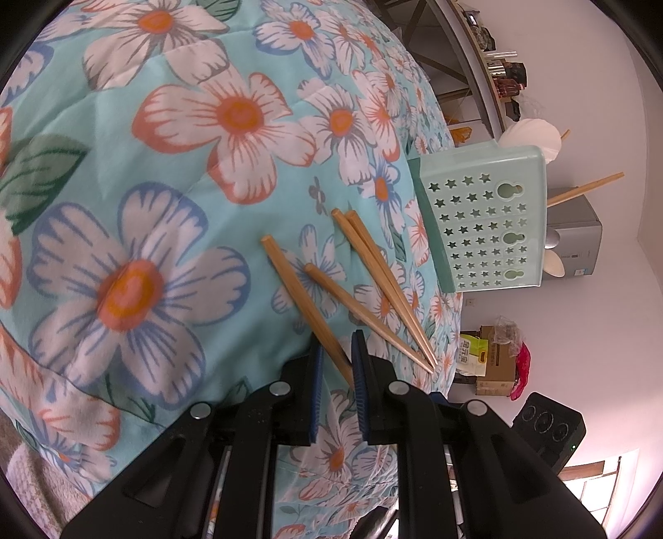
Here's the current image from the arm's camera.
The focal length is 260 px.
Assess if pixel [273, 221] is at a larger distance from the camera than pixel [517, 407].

nope

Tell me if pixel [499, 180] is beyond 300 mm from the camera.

nope

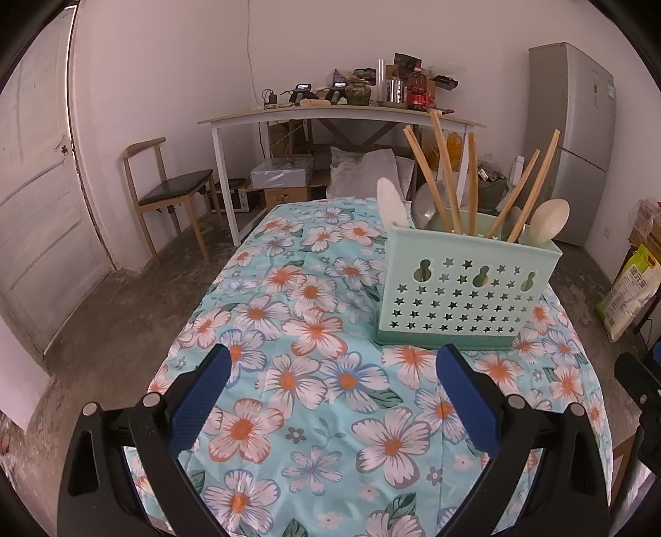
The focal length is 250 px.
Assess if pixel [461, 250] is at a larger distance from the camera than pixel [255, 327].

nope

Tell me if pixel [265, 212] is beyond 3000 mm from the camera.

nope

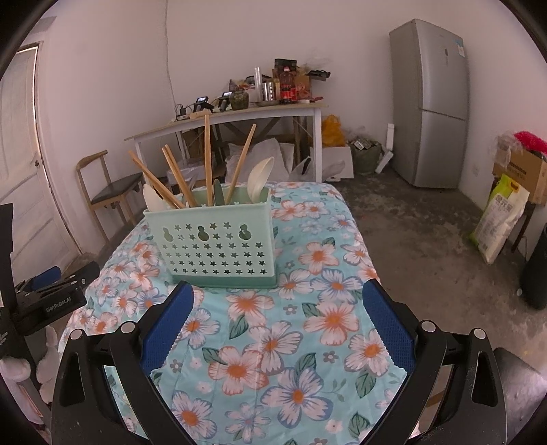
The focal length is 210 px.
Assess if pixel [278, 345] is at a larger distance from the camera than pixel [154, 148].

nope

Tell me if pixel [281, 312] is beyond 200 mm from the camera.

yep

